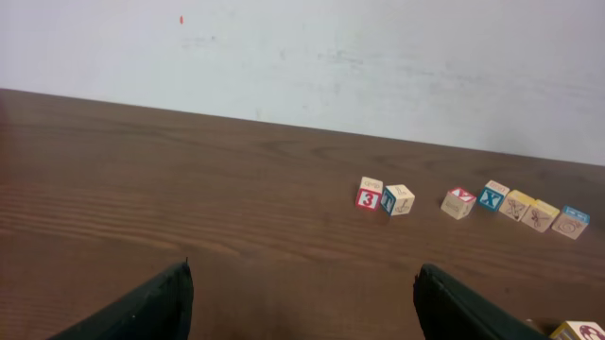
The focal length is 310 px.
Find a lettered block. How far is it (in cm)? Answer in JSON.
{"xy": [371, 187], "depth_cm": 40.5}
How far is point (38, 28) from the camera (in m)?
0.515
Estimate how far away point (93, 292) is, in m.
0.256
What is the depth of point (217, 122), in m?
0.579
